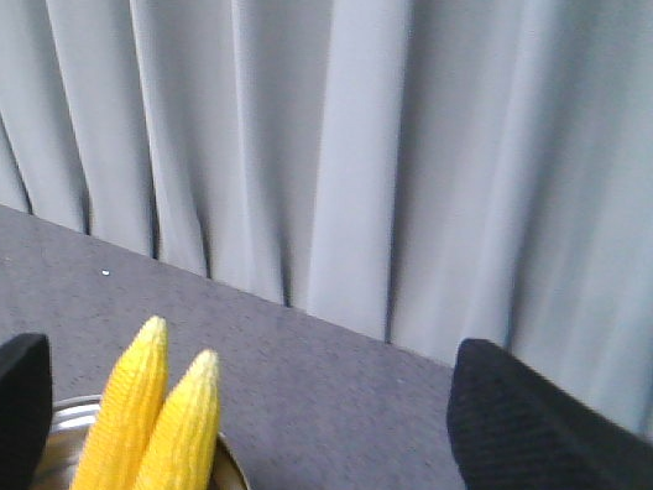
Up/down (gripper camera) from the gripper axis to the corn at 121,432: down
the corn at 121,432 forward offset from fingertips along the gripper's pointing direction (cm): 24
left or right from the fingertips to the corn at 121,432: left
